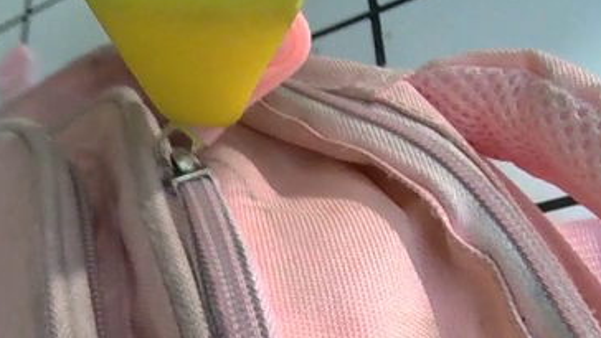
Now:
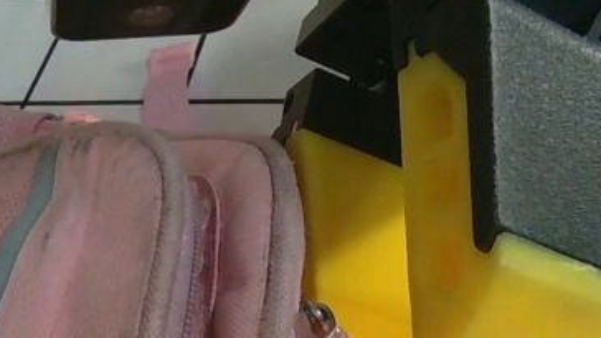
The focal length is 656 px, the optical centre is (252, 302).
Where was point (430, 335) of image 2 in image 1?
moved
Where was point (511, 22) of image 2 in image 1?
out of view
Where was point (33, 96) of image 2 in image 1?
hidden
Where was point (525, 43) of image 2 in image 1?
out of view
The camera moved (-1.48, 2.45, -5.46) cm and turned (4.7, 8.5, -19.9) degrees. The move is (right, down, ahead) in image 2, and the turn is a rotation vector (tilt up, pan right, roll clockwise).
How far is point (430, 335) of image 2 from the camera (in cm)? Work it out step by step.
Same point in image 1: it moved, so can't triangulate
Depth ≈ 11.3 cm
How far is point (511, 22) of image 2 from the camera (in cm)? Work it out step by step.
Same point in image 1: out of view, so can't triangulate
Depth ≈ 9.5 cm
